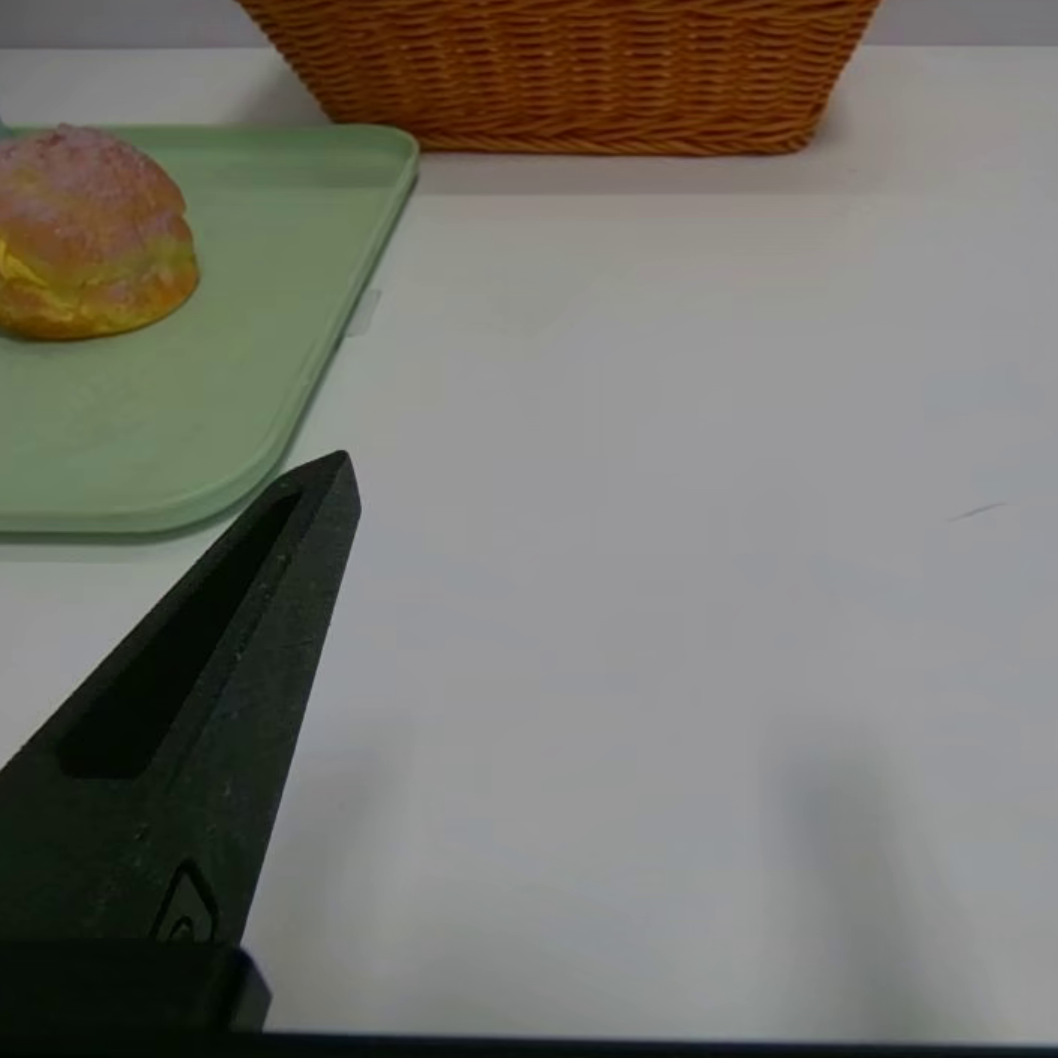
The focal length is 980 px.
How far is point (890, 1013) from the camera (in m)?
0.171
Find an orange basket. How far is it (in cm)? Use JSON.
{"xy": [562, 69], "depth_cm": 41.5}
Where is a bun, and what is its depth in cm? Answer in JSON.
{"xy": [72, 233], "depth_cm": 30.7}
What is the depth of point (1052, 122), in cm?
48.0
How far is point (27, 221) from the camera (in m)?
0.303
